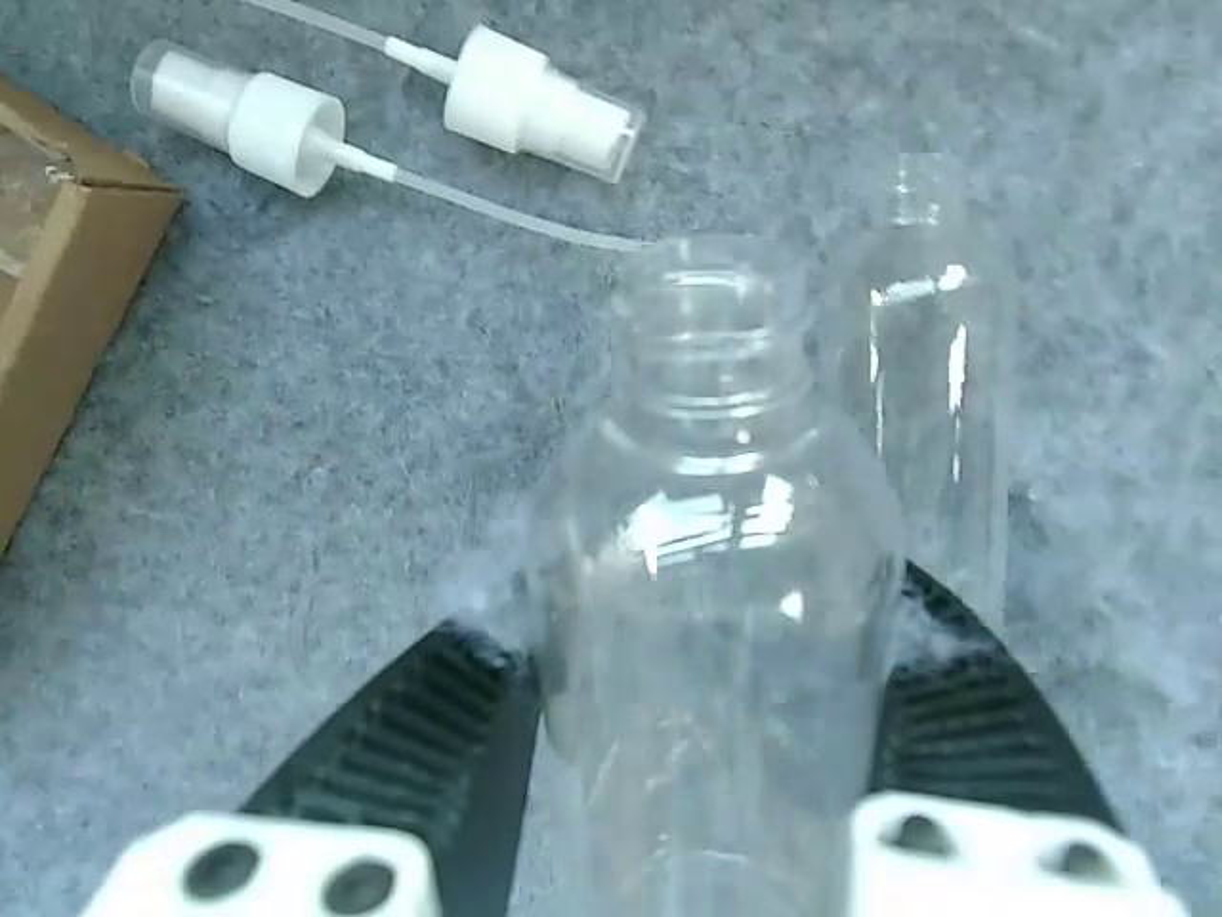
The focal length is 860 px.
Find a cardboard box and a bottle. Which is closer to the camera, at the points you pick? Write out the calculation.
Cardboard box: at (86, 211), depth ≈ 17.3 cm
Bottle: at (927, 354), depth ≈ 21.2 cm
Compare the depths: 17.3 < 21.2
Closer: cardboard box
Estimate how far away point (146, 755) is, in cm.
25.2
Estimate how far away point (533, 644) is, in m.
0.12
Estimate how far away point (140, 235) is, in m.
0.20
